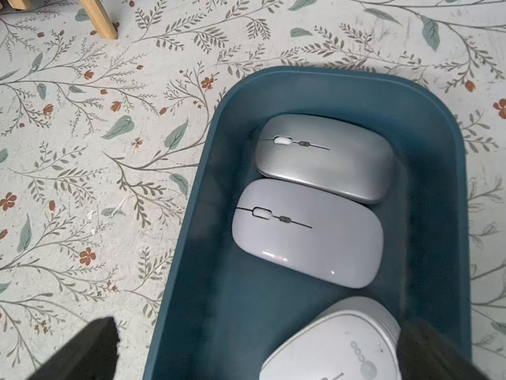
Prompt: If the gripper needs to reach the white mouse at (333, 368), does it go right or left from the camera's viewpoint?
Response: right

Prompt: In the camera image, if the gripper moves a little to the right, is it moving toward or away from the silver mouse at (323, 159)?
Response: toward

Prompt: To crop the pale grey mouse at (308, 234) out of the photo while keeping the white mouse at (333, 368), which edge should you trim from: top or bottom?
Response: top

